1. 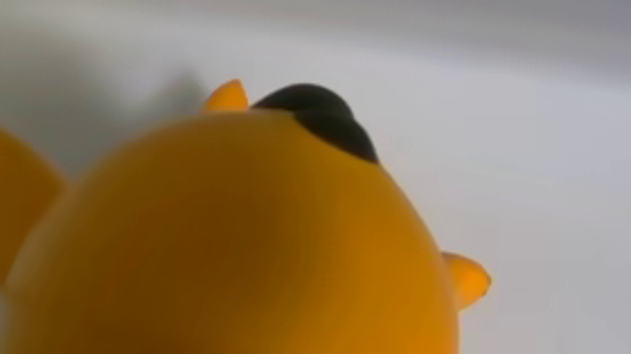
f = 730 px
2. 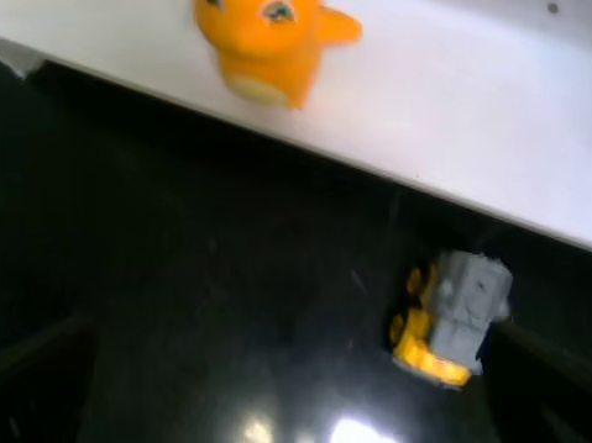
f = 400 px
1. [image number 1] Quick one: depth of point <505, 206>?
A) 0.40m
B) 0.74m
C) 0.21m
C)
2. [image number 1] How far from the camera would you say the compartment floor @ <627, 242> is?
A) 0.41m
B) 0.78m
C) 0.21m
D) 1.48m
C)
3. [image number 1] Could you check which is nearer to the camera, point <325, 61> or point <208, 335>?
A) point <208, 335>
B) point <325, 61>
A)
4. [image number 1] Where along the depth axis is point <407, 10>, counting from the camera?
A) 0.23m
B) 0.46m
A)
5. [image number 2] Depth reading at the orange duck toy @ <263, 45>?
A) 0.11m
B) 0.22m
B)
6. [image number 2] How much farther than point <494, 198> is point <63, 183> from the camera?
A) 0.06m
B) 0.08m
B)
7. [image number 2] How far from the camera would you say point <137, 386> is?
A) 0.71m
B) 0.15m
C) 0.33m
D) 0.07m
C)
